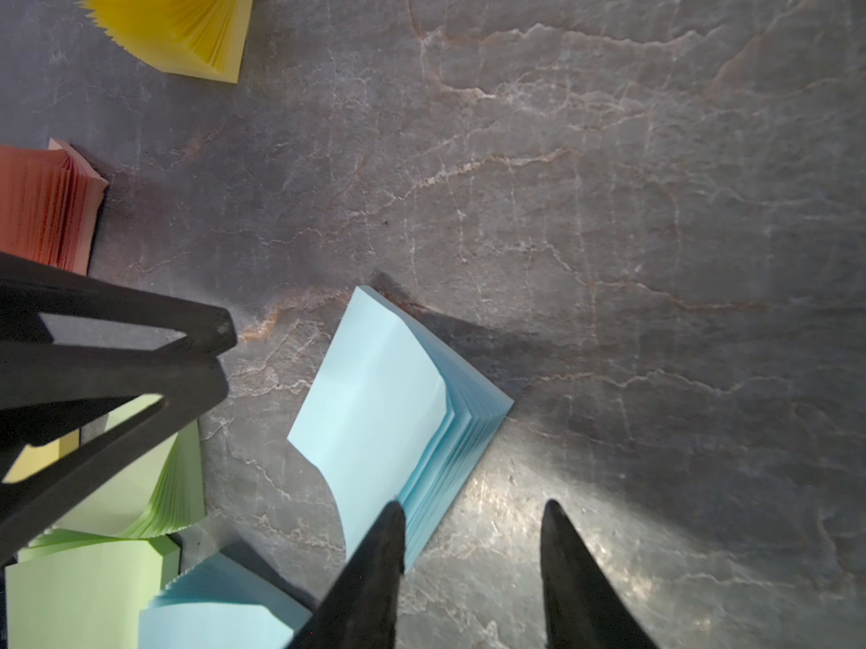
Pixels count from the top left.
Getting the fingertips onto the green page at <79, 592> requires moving 234 mm to the left, 148 mm down and 63 mm forward.
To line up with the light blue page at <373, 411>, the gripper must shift left.
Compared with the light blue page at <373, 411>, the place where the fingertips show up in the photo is lower.
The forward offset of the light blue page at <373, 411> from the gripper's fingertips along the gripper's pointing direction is 56 mm.
